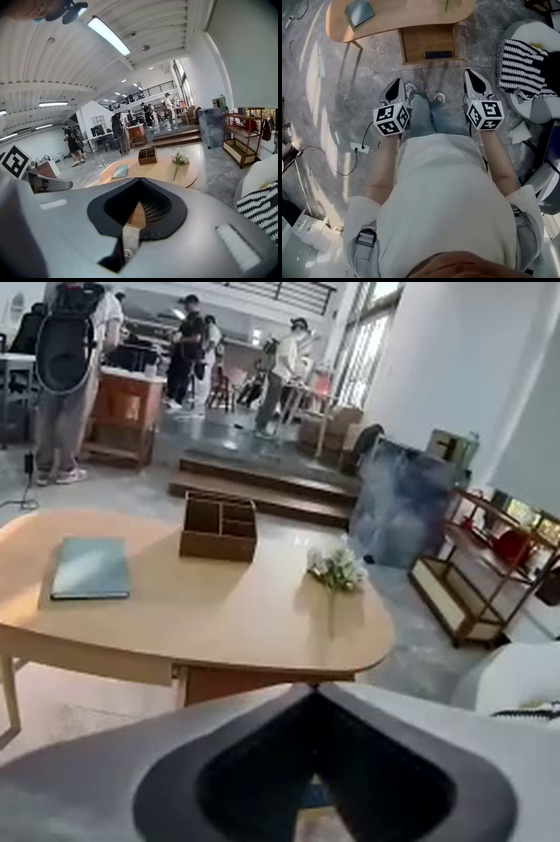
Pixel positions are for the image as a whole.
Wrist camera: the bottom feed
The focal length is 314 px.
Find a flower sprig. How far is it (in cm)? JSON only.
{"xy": [337, 571], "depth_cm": 80.5}
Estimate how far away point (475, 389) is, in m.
1.998
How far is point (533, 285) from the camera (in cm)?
149.3
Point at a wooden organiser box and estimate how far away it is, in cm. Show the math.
Location: (220, 527)
Edges: (183, 523), (256, 529)
Span in the image = sqrt((256 - 183)^2 + (529 - 523)^2) = 73 px
True span: about 19.6 cm
Depth = focal length * true span / span in the image = 314 * 19.6 / 73 = 84.3 cm
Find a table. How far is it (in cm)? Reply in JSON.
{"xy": [184, 619], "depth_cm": 56.2}
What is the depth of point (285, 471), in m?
2.792
